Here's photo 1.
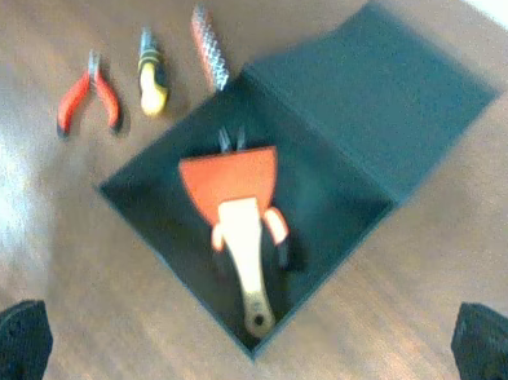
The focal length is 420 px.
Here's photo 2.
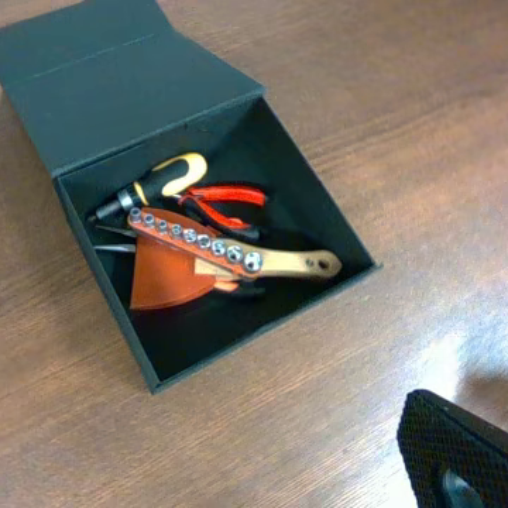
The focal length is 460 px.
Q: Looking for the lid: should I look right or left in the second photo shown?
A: Left.
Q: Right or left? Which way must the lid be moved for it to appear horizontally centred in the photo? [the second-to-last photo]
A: Left.
